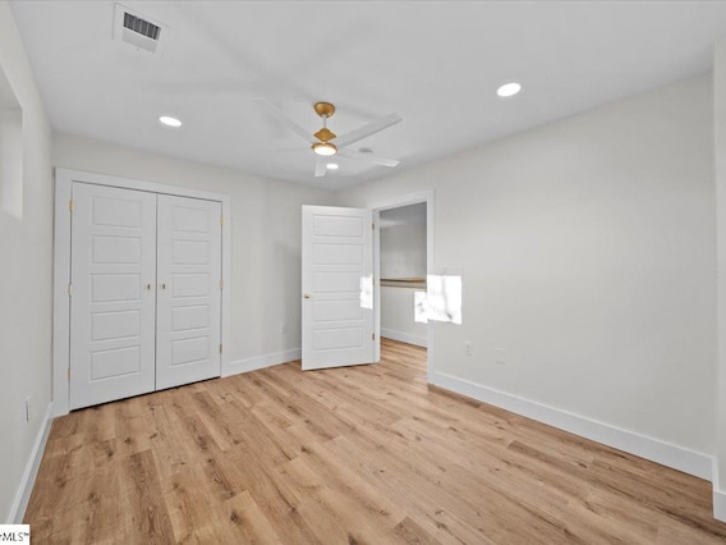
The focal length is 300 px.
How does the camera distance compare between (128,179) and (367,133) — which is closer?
(367,133)

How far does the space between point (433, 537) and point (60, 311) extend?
348 cm

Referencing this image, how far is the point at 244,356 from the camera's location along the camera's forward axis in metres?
3.96

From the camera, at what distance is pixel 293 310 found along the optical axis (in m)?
4.46

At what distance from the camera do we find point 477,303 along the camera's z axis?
302 cm

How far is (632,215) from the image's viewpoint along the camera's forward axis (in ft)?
6.86

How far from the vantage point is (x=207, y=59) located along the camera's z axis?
1838mm

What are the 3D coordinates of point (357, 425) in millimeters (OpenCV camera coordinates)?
(-39, 1266, 2527)

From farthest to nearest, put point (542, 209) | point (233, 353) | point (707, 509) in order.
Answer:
point (233, 353)
point (542, 209)
point (707, 509)

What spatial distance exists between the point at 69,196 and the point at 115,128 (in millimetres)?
766

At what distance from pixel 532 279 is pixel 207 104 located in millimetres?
2976

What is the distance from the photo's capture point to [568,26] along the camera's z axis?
151cm

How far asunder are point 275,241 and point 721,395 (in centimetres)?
428

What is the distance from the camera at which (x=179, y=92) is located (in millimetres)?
2191

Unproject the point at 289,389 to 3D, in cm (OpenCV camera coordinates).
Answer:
(-78, 126, 332)

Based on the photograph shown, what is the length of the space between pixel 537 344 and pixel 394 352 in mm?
2573

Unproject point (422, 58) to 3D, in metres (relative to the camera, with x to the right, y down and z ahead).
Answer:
(0.35, -1.25, 1.77)

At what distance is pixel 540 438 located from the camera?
2.29 metres

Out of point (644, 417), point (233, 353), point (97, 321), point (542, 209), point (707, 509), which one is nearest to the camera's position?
point (707, 509)

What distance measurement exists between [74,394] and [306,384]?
81.5 inches

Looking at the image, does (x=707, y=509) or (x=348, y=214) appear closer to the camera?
(x=707, y=509)

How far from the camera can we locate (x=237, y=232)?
392 cm

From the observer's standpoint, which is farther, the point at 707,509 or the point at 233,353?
the point at 233,353
